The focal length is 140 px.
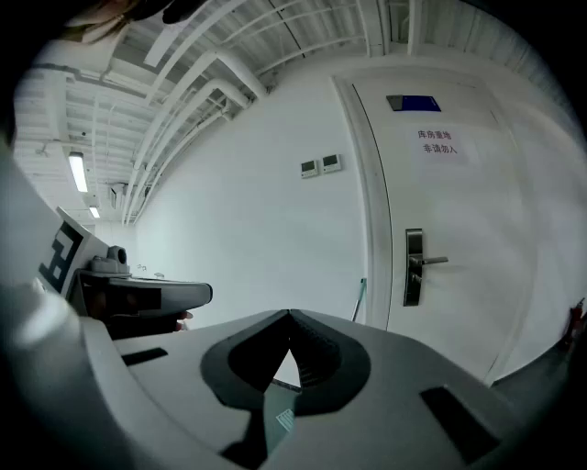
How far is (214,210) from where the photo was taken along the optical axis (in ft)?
3.00

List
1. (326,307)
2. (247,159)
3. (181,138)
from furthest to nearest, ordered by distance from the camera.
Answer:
(181,138)
(247,159)
(326,307)

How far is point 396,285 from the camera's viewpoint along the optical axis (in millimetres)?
503

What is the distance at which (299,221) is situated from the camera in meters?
0.67

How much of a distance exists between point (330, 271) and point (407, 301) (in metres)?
0.38

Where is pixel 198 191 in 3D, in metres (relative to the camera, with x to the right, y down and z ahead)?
(-0.791, -0.374, 0.996)

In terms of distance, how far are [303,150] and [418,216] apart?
0.62 m

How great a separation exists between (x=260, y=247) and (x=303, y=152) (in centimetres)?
55.4

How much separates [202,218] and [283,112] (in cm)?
95.4

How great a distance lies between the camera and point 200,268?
1.02 metres

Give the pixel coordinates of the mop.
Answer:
(359, 299)

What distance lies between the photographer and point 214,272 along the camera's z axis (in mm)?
945

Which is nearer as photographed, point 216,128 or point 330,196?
point 330,196

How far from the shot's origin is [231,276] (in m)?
0.87

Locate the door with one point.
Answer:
[439, 230]

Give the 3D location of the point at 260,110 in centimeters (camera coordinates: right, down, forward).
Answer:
(-22.0, -85.3, 73.8)

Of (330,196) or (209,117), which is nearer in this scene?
(330,196)

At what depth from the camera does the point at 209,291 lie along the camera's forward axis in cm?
12.8

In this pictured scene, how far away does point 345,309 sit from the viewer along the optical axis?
1.949 ft
